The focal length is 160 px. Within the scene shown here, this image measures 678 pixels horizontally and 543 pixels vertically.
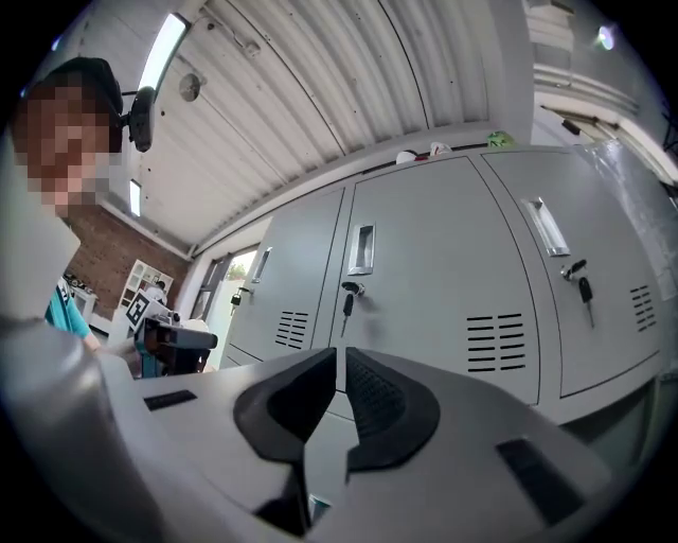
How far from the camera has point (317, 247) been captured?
1.068 ft

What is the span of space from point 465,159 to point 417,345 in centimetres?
36.3

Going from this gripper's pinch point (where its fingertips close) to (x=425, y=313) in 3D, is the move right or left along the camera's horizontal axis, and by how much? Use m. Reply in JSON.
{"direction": "right", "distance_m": 0.108}

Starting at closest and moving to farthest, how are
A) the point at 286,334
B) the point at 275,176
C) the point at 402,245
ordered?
the point at 402,245
the point at 286,334
the point at 275,176

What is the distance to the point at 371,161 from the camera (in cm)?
109.4

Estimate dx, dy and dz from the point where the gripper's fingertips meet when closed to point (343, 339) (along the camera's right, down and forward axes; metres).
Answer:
(0.011, 0.042, 0.104)

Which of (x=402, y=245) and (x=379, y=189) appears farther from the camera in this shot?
(x=379, y=189)

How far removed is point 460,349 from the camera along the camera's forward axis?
139 millimetres

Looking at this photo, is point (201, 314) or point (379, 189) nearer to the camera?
point (379, 189)

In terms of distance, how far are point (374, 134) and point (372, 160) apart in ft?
0.843

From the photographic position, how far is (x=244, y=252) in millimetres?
2465

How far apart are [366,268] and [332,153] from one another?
1463mm

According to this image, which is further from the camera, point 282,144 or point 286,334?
point 282,144

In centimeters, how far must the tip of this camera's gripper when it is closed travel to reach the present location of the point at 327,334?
12.7

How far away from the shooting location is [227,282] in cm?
235.6

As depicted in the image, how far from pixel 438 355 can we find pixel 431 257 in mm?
125

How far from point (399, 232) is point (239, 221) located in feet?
7.719

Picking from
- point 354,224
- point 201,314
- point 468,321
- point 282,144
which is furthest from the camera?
point 201,314

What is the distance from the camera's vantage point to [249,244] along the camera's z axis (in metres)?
2.307

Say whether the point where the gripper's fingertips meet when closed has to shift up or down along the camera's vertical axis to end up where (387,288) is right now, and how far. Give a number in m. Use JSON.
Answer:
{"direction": "up", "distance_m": 0.028}

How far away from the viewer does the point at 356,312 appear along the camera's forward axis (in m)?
0.220

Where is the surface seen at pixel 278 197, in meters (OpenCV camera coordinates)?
(-0.668, -0.777, 1.548)

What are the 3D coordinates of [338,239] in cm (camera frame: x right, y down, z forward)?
(-0.5, -6.2, 30.5)

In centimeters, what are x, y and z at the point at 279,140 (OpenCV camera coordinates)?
(-55.6, -117.3, 115.0)

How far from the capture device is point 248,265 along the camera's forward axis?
2190mm

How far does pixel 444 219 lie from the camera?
21.4 centimetres

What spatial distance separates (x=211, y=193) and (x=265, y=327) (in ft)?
8.201
